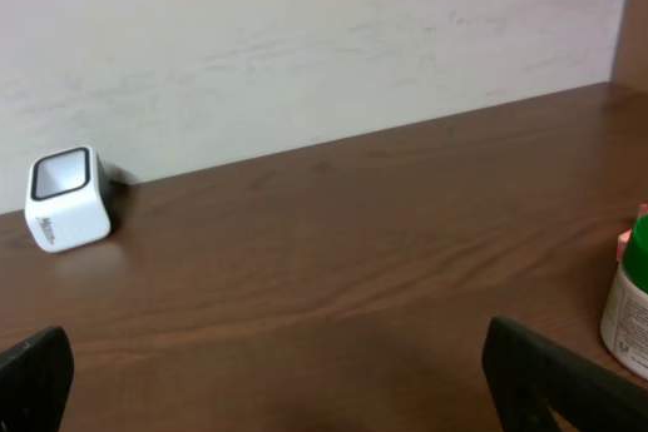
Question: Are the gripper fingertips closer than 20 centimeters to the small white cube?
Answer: Nope

